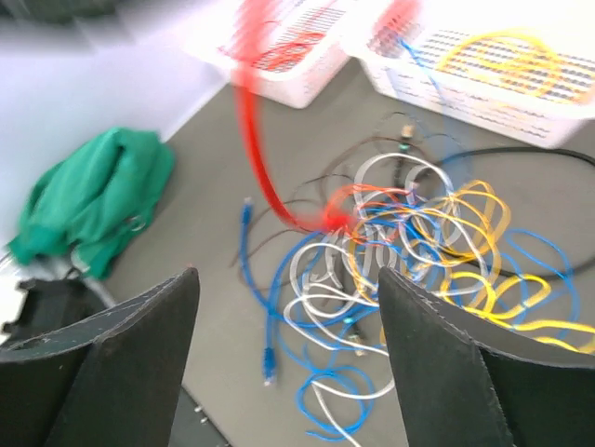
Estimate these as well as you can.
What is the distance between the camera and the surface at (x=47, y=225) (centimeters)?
The camera is 55.3 cm from the surface at (x=47, y=225).
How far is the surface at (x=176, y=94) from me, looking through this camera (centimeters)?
Close to 74.5 cm.
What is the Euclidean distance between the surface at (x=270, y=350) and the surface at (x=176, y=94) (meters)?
Best guess: 0.568 m.
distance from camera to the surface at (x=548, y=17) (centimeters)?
Roughly 53.4 cm.
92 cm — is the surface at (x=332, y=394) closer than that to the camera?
Yes.
